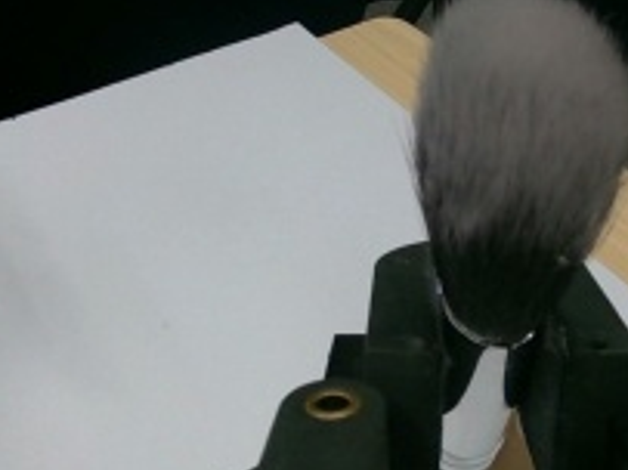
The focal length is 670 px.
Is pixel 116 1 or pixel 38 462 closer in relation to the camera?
pixel 38 462

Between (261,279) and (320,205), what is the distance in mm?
70

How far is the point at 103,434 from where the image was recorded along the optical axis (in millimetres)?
343

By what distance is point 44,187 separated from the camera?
48.5 cm

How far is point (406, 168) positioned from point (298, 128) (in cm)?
9.2

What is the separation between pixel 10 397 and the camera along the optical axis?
1.200 ft

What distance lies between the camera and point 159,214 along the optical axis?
45.3 centimetres

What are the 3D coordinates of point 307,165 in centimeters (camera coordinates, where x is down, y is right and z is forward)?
(-4.8, -0.2, 47.5)

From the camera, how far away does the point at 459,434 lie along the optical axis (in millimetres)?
91

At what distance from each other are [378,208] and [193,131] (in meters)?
0.162

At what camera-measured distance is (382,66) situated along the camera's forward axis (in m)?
0.590

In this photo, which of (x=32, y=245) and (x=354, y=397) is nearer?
(x=354, y=397)

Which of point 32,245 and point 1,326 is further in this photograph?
point 32,245

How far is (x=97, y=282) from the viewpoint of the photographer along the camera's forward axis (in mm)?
417

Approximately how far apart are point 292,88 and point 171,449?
0.309 meters

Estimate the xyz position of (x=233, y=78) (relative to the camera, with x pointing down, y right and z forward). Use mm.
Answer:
(-125, -62, 560)

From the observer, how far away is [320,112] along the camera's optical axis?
0.516m
